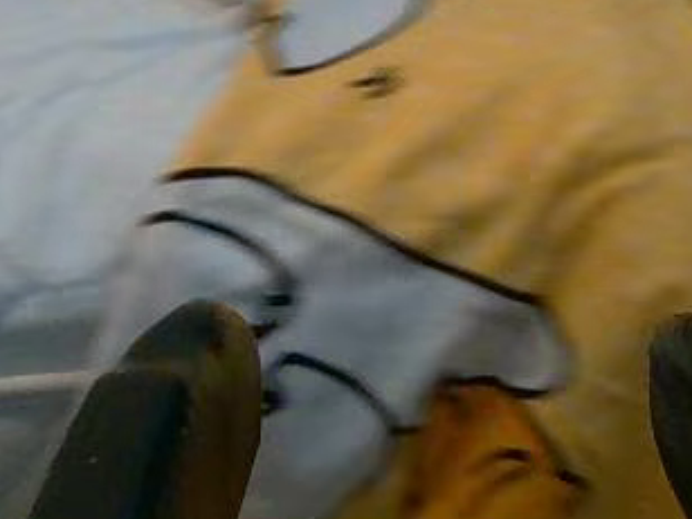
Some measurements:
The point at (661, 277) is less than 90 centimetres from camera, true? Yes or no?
yes
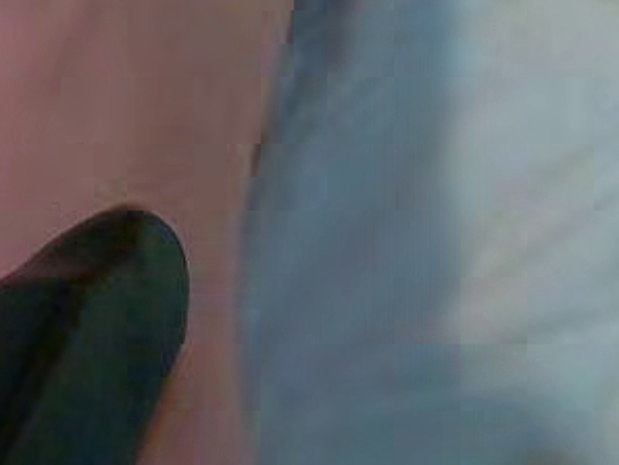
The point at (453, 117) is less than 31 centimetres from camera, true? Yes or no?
yes
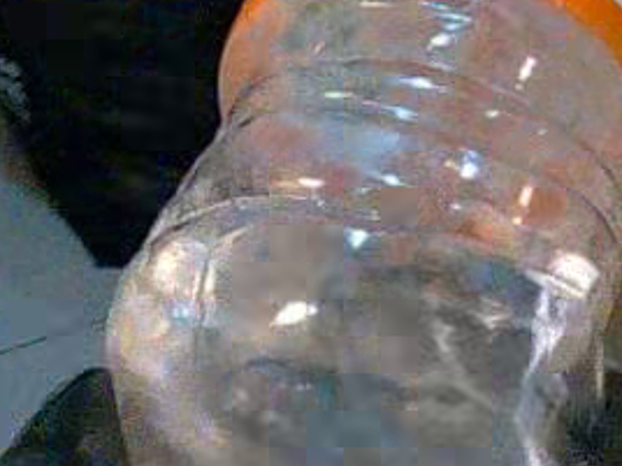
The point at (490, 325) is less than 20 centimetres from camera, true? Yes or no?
yes
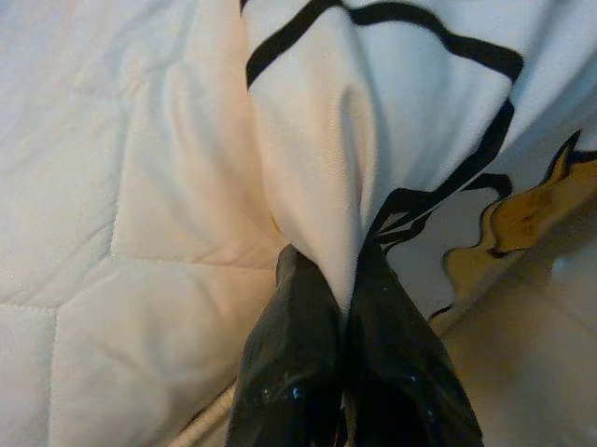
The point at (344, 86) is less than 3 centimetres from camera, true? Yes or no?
no
